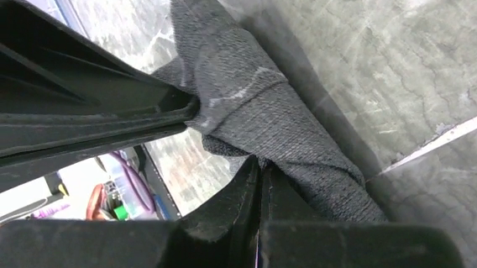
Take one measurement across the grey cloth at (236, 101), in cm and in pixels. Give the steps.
Physical size ≈ 9.6 cm
Edges: (172, 20), (328, 217)
Apparent size = sqrt((328 - 172)^2 + (217 - 20)^2) = 251 px
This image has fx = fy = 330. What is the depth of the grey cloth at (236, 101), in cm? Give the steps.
Distance = focal length * physical size / apparent size = 330 * 9.6 / 251 = 12.6 cm
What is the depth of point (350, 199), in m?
0.118
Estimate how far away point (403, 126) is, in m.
0.110
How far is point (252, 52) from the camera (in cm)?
12.8
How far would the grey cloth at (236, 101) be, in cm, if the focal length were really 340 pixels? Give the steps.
Distance = focal length * physical size / apparent size = 340 * 9.6 / 251 = 13.0 cm
